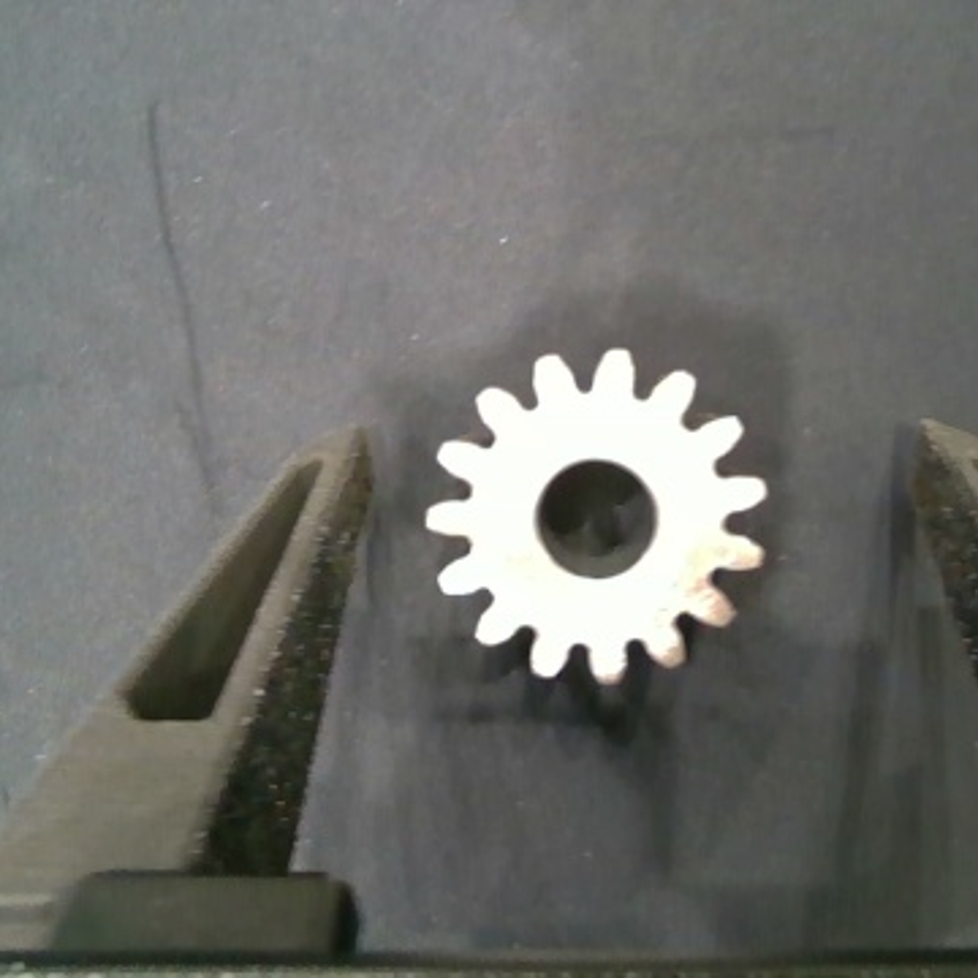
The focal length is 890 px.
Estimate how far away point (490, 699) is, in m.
0.14
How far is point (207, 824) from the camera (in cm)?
6.8
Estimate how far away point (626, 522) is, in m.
0.13
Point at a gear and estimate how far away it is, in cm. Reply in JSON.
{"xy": [596, 506], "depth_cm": 13.0}
